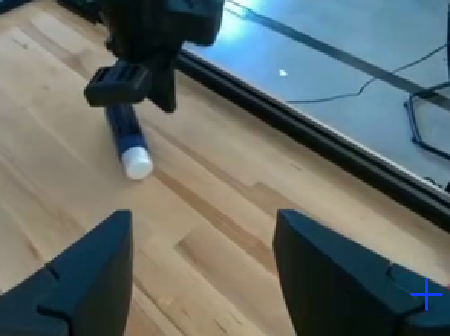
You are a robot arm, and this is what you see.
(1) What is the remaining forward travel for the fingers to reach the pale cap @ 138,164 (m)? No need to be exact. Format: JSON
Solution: {"estimate_m": 0.30}
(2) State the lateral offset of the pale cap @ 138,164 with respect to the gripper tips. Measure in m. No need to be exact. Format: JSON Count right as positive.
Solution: {"right_m": -0.04}
